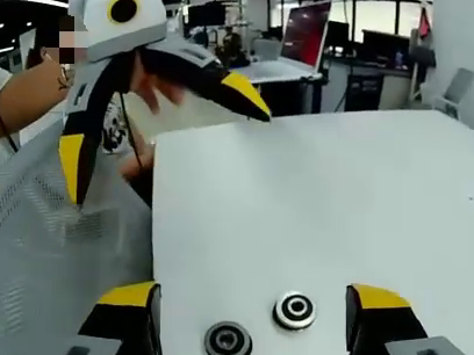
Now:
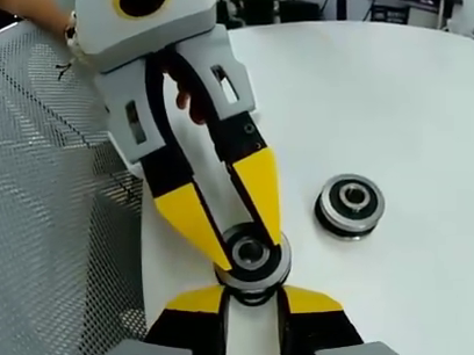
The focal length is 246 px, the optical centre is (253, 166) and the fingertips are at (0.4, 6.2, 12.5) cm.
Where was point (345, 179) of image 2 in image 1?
[292, 296]
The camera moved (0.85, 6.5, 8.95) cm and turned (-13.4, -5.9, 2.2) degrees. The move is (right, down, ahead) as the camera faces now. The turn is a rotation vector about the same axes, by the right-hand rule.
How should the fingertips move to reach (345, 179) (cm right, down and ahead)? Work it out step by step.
In image 1: (292, 296)
Lens distortion: too large to triangulate
Depth ≈ 15.3 cm
Right of the camera ≈ 6.0 cm
Down from the camera ≈ 0.9 cm
From the fingertips = (right, down, depth) - fingertips = (6.0, 0.9, 15.3) - (0.4, 6.2, 12.5) = (5.6, -5.3, 2.8) cm
Would the fingertips close on that exact spot? no
